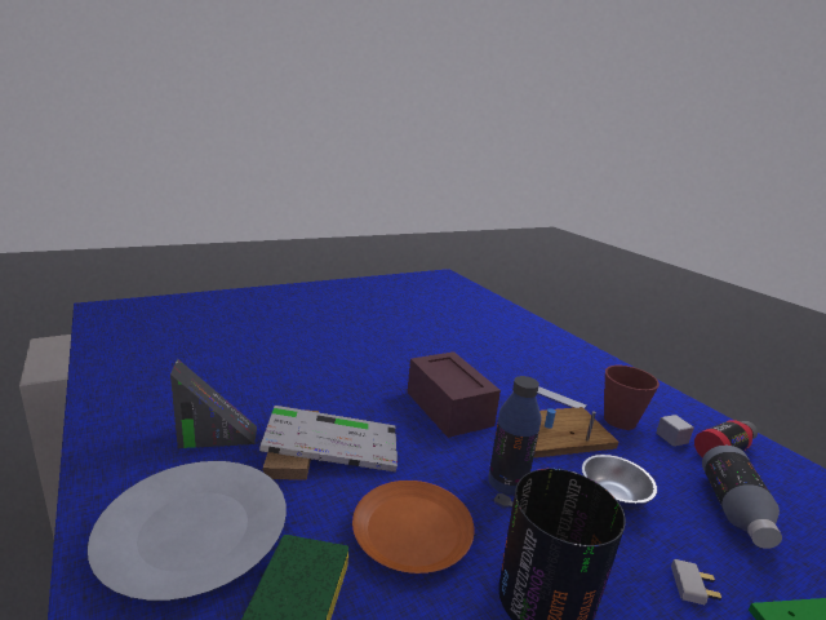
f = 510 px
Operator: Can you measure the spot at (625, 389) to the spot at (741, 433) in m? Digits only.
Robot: 0.175
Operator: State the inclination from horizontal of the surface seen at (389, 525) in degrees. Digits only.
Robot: 0
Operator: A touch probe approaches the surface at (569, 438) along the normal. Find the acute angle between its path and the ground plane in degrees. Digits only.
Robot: 90
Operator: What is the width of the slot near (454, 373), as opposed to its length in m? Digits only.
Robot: 0.042
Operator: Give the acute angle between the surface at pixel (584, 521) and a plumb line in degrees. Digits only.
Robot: 1
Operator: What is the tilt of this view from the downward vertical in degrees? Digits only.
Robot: 69
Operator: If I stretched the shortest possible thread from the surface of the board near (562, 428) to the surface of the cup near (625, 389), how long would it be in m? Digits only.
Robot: 0.025
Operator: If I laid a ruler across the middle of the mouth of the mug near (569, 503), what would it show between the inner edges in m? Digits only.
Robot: 0.096
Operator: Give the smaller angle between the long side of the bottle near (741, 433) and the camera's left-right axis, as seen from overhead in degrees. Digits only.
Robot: 30
